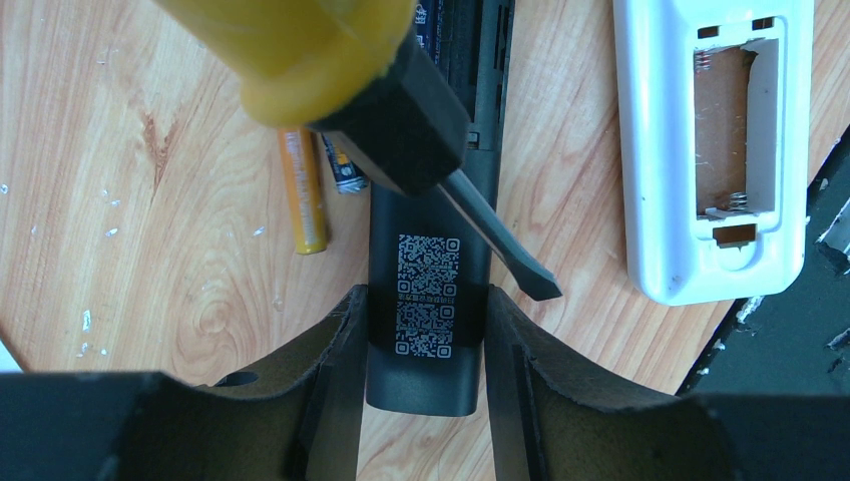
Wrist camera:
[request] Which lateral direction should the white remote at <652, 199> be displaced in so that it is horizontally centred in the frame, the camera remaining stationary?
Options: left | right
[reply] left
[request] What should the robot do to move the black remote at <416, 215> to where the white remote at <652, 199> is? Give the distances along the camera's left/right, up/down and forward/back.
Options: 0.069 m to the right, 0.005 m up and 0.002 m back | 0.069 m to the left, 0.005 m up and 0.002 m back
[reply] 0.069 m to the right, 0.005 m up and 0.002 m back
